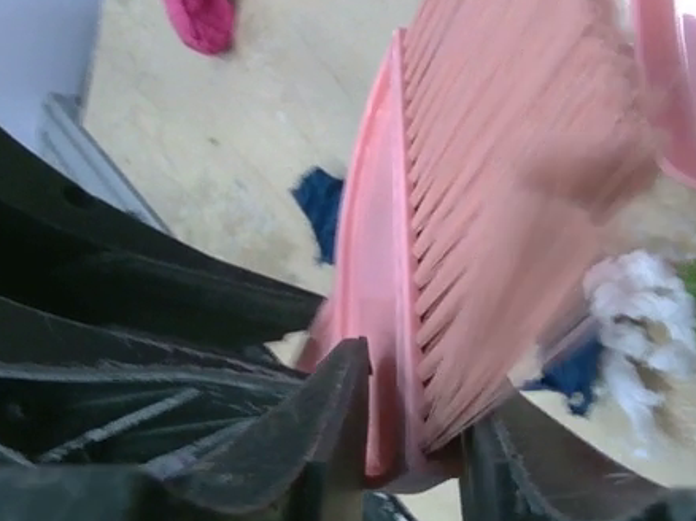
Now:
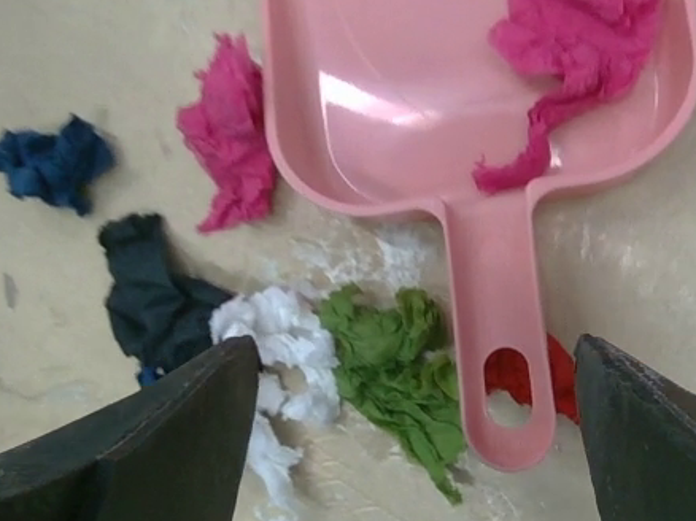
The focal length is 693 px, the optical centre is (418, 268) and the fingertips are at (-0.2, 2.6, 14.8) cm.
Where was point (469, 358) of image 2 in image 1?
out of view
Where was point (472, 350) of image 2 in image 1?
out of view
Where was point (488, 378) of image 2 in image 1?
out of view
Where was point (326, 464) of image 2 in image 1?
[685, 409]
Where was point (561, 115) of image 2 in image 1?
out of view
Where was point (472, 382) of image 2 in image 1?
out of view
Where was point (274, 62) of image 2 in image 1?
[642, 42]
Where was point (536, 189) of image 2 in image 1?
out of view
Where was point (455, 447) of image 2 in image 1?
out of view
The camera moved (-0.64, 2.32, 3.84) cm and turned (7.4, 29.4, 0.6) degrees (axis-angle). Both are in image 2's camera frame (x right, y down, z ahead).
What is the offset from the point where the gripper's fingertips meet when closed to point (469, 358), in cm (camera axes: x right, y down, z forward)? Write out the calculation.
Match in image 1: out of view, so can't triangulate
Depth by eye ≈ 20.1 cm
Right of the camera = (x - centre x) · depth / focal length = (469 - 418) · 20.1 / 693 = 1.5 cm
Down from the camera = (y - centre y) · depth / focal length = (358 - 268) · 20.1 / 693 = 2.6 cm
Offset = (right, down, depth) - fingertips = (1.5, 2.6, 20.1) - (-0.2, 2.6, 14.8) = (1.7, 0.0, 5.3) cm
Would closing now pinch that exact spot? no
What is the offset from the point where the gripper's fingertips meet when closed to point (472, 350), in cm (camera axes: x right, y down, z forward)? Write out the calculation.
Match in image 1: out of view, so can't triangulate
Depth by eye ≈ 20.2 cm
Right of the camera = (x - centre x) · depth / focal length = (472 - 418) · 20.2 / 693 = 1.6 cm
Down from the camera = (y - centre y) · depth / focal length = (350 - 268) · 20.2 / 693 = 2.4 cm
Offset = (right, down, depth) - fingertips = (1.6, 2.4, 20.2) - (-0.2, 2.6, 14.8) = (1.8, -0.2, 5.4) cm
Would closing now pinch that exact spot? no
